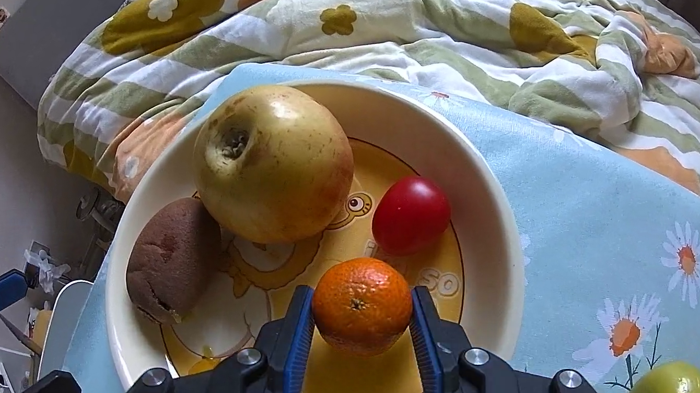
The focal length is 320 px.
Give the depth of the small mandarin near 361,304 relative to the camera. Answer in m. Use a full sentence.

The small mandarin near 361,304 lies at roughly 0.10m from the camera.

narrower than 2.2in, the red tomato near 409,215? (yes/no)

Yes

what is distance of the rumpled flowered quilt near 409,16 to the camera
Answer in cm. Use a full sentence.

The camera sees the rumpled flowered quilt near 409,16 at a depth of 46cm.

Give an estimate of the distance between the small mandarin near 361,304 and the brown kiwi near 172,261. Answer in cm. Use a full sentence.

The distance from the small mandarin near 361,304 to the brown kiwi near 172,261 is 9cm.

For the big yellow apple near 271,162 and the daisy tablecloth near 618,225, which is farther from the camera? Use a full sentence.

Of the big yellow apple near 271,162 and the daisy tablecloth near 618,225, the one farther from the camera is the daisy tablecloth.

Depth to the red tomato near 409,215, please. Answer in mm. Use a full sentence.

The red tomato near 409,215 lies at roughly 128mm from the camera.

